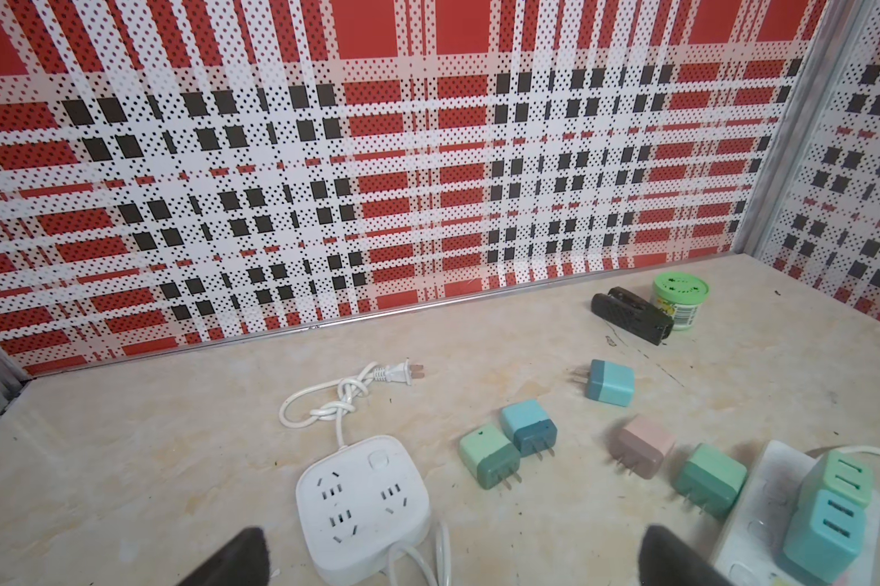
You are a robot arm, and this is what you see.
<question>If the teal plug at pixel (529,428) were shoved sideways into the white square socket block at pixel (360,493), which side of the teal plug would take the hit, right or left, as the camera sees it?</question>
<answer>left</answer>
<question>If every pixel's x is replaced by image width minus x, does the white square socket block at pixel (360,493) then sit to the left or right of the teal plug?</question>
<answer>right</answer>
